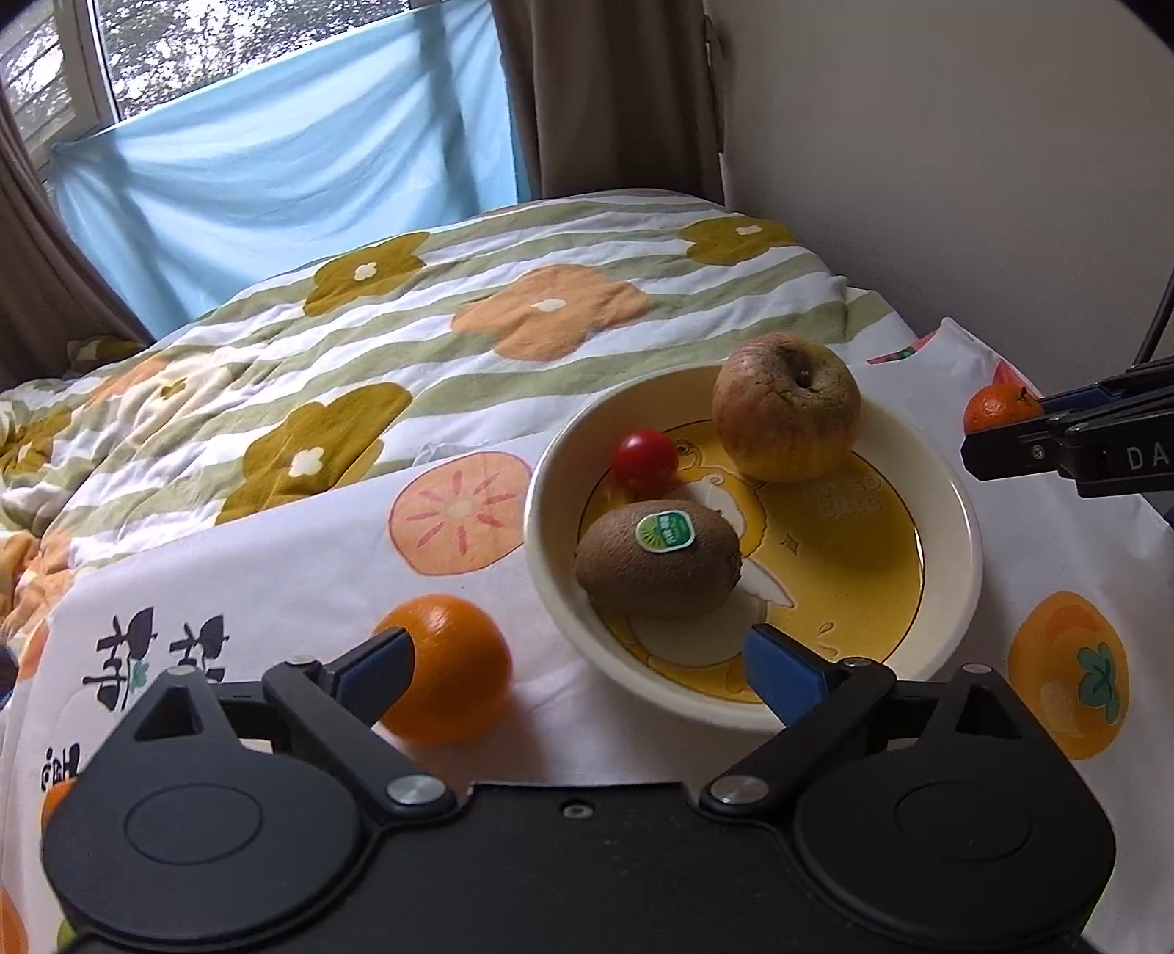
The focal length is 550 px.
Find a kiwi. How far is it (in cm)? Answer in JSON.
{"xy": [657, 562], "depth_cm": 19.4}
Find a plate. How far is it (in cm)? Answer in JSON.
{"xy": [954, 544], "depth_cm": 19.7}
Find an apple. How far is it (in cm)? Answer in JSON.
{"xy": [786, 408], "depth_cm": 21.4}
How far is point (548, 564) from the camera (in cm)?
20.9
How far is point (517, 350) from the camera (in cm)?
70.6
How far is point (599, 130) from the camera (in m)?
1.125
